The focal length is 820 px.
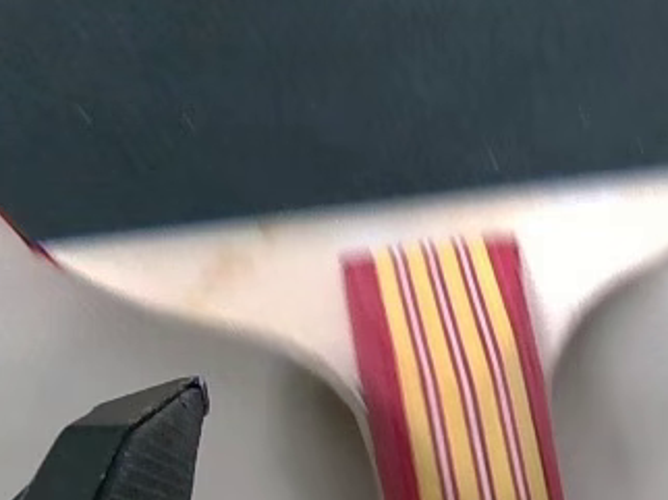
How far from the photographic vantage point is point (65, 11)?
130 millimetres

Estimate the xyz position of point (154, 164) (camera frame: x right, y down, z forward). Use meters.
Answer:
(-0.027, -0.013, 0.128)

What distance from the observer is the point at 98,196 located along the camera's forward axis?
128mm

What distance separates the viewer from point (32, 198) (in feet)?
0.421

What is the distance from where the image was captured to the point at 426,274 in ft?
0.402

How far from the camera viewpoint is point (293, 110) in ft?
0.424

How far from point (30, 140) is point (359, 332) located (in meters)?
0.059

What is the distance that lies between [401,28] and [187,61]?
0.034 meters

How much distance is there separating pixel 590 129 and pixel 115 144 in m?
0.075

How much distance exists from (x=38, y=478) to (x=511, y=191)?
0.279 feet

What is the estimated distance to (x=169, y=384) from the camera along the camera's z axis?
99 mm

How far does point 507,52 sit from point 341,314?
5.2 cm

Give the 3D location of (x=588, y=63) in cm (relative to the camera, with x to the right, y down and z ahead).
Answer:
(4.2, -3.1, 13.8)

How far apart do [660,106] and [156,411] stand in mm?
98

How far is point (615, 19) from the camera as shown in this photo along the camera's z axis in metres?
0.141

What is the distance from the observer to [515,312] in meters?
0.120

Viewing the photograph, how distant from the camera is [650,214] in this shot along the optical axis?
0.133m

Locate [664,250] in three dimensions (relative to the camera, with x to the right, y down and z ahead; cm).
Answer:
(5.9, 0.0, 14.5)
